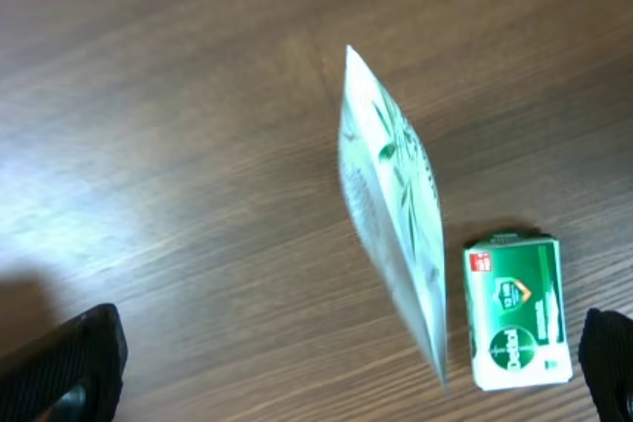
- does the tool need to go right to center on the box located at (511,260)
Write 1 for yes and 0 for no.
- 1
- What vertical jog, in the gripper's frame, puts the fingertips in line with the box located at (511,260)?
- down by 10.6 cm
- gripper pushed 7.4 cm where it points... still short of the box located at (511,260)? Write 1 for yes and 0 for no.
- 1
